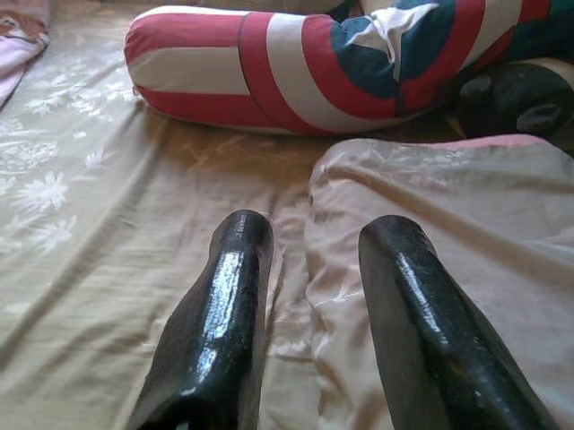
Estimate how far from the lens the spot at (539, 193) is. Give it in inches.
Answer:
17.4
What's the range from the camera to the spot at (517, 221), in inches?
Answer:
16.3
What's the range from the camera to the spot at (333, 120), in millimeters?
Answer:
631
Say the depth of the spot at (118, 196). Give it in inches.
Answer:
22.1
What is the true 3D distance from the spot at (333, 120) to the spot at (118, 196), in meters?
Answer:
0.377
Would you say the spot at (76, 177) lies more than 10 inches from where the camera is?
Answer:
yes
